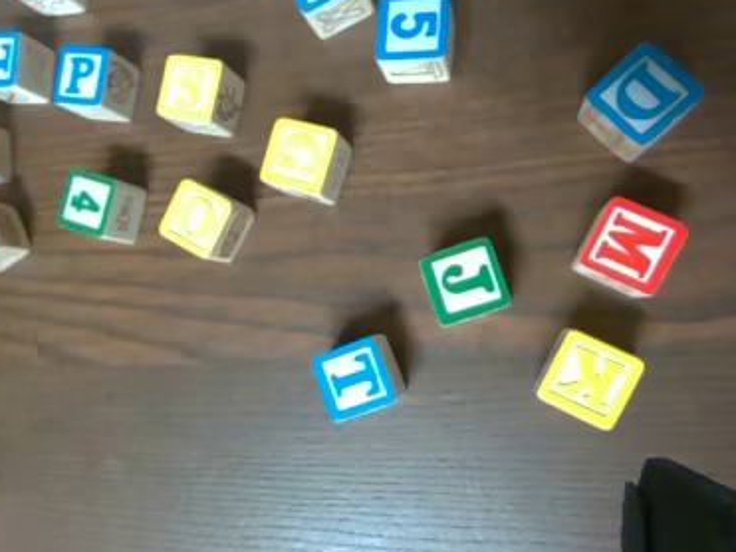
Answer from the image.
[request] Which direction, right or left, do you sweep the cube at <417, 14> to get it farther from the gripper, as the camera sees it?
[reply] Right.
[request] Does hugging the right side of the frame give less or more clearance from the yellow block at <193, 225> than hugging the left side?
[reply] More.
[request] Trimming the image upward from its lower edge, which of the yellow block at <193, 225> or the cube at <417, 14> is the first to be trimmed off?
[reply] The yellow block.
[request] If your eyes travel down the frame, which of the cube at <417, 14> or the yellow block at <193, 225> is the final one they meet?
[reply] The yellow block.
[request] Is the gripper's right side, from the camera's view, the side facing the cube at <417, 14>?
[reply] Yes.
